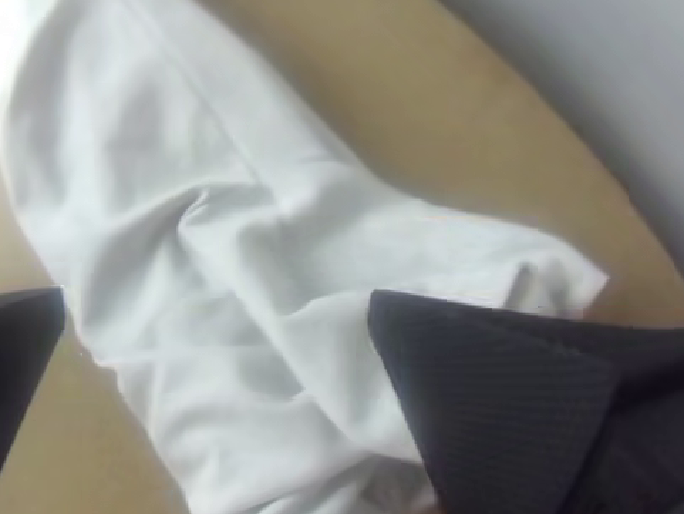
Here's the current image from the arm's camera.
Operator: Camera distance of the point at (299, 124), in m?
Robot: ~0.272m
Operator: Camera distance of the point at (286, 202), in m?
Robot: ~0.261m
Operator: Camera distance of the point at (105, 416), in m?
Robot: ~0.241m
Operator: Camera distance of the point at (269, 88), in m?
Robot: ~0.270m
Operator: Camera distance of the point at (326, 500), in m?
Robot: ~0.209m
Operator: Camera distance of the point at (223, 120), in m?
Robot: ~0.267m
